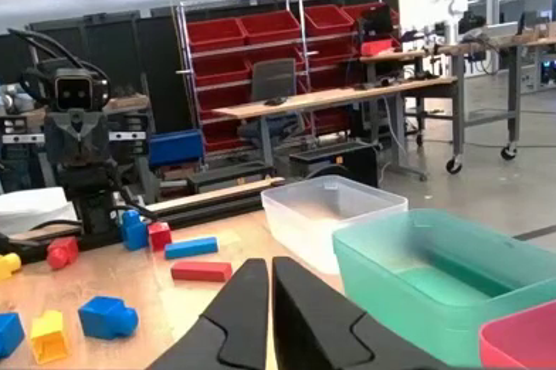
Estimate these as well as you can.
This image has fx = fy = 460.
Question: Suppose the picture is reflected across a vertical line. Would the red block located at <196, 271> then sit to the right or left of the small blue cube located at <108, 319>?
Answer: Left.

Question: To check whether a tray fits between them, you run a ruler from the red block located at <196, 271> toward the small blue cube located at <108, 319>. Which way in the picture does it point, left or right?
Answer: Left.

